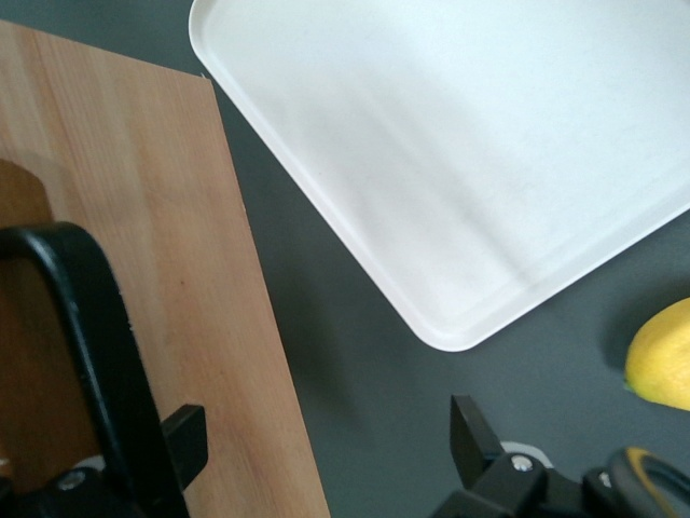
measured depth of the handle bar at x=93, y=345: 9.0 centimetres.
the point at x=178, y=301 camera depth: 17.7 centimetres.
further back: the point at x=668, y=92 or the point at x=107, y=273: The point at x=668, y=92.
lens-to-point at x=628, y=101 distance: 25.2 centimetres.
depth reading for the point at x=511, y=112: 28.2 centimetres.
the point at x=280, y=24 depth (from camera): 34.5 centimetres.
straight-line distance the point at x=31, y=331 to the handle bar at x=93, y=345: 4.2 centimetres.
the point at x=31, y=331 z distance from camera: 11.5 centimetres.
